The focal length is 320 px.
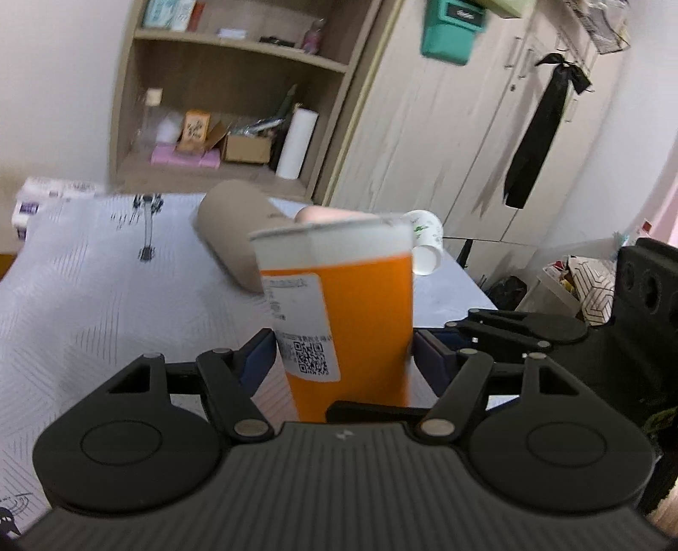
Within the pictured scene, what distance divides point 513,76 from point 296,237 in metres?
0.881

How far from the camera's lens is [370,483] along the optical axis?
0.047m

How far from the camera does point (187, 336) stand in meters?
0.228

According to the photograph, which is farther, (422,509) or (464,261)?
(464,261)

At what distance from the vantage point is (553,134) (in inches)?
25.89

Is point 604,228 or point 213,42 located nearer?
point 213,42

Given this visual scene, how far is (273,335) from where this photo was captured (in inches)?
5.45

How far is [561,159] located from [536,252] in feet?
1.591

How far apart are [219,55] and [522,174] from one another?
0.896 m

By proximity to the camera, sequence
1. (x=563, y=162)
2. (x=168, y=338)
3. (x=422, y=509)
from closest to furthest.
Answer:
(x=422, y=509), (x=168, y=338), (x=563, y=162)

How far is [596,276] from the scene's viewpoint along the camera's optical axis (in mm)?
567

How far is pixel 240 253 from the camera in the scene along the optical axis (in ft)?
0.860

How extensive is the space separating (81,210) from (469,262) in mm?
1148

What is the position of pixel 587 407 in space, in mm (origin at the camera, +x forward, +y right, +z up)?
(55, 61, -33)

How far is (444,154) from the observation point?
74.0 centimetres

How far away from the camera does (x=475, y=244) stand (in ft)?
3.444

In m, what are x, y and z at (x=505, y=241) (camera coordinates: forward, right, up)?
(1.133, 0.662, 0.131)

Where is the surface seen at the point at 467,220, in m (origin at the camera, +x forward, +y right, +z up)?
(0.939, 0.406, 0.172)

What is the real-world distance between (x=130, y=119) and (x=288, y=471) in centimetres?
78.7

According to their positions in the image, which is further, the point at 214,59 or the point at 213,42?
the point at 214,59

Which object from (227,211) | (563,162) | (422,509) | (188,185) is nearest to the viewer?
(422,509)

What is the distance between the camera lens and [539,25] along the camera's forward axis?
1.755 feet
